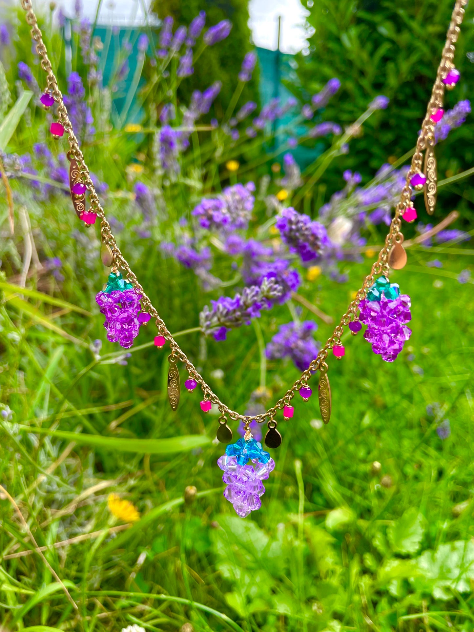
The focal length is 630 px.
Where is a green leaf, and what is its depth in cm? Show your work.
Location: (129, 442)
Edges: (21, 427), (208, 442)
Span in pixels = √((208 - 21)² + (442 - 427)²) = 188 px
True span ≈ 8.2 cm
Distance = focal length × true span / span in pixels = 630 × 8.2 / 188 = 27.5 cm
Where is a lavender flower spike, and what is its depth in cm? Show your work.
Location: (238, 308)
Edges: (201, 329), (280, 285)
Span in pixels = √((280 - 201)² + (329 - 285)²) = 90 px
True span ≈ 4.1 cm
Distance = focal length × true span / span in pixels = 630 × 4.1 / 90 = 28.7 cm
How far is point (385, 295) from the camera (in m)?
0.233
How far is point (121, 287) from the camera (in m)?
0.239
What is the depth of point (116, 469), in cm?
37.7
